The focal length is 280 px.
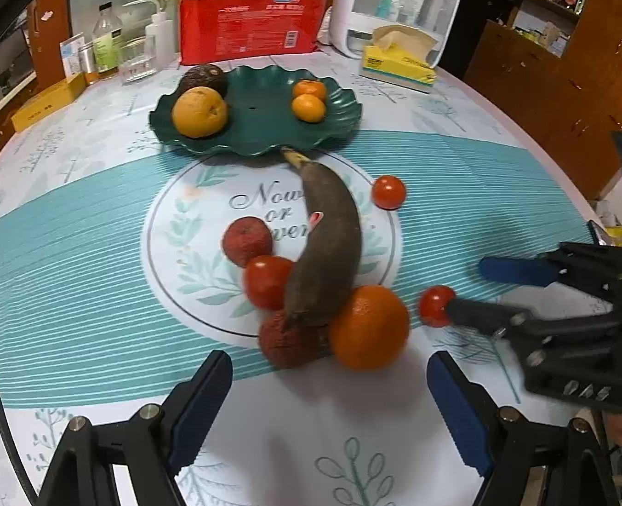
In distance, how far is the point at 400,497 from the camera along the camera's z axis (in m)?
0.106

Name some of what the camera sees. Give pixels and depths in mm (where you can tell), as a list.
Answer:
- white dispenser [391,9]
- dark overripe banana [328,249]: 140 mm
- yellow tissue box [399,66]: 407 mm
- green scalloped plate [254,133]: 268 mm
- lychee [286,340]: 132 mm
- glass [134,61]

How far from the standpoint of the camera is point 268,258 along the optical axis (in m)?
0.157

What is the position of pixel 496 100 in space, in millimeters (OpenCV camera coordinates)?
(1315, -1156, 1515)

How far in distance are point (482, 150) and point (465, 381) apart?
38.0 cm

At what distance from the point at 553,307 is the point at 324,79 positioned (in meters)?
0.390

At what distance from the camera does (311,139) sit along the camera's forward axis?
26.1 cm

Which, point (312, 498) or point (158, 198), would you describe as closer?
point (312, 498)

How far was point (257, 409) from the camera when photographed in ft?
0.434

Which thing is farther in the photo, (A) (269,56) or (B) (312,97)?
(A) (269,56)

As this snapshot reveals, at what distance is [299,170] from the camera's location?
0.224 m

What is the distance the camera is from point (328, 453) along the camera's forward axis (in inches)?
4.76

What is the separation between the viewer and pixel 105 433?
0.187 ft

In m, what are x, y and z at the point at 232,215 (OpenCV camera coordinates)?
(-0.060, -0.029, 0.208)

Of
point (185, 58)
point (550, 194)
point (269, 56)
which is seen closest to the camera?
point (550, 194)

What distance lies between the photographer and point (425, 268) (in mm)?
199

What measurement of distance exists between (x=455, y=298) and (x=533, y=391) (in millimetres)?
74

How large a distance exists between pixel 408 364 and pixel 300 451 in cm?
8.3
